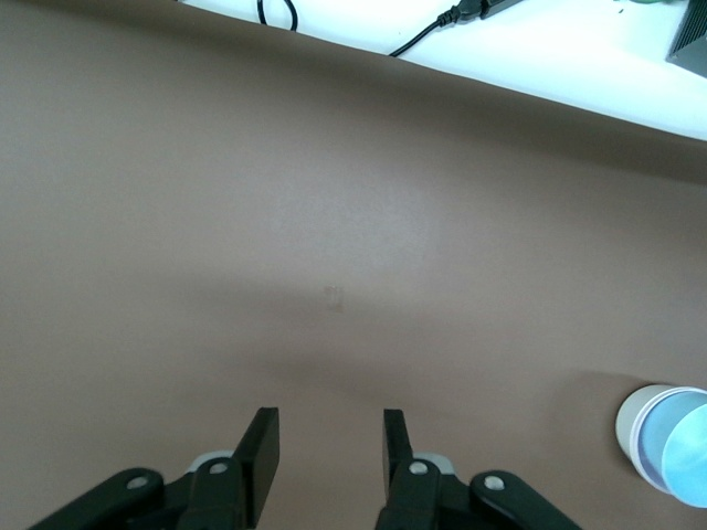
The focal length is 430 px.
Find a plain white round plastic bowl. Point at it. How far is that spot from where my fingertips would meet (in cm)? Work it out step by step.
Where the fingertips would meet: pixel (330, 431), depth ≈ 16.4 cm
Plain white round plastic bowl: pixel (661, 420), depth ≈ 45.0 cm
Forward = object depth − fingertip depth = 45.0 − 16.4 = 28.6 cm
Right of the fingertips ≈ 33.3 cm
Down from the fingertips ≈ 9.7 cm
Distance = √(forward² + right² + down²) = √(28.6² + 33.3² + 9.7²) = 45.0 cm
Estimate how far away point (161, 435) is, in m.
0.494
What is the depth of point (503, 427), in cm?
50.6
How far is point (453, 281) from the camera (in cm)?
49.4
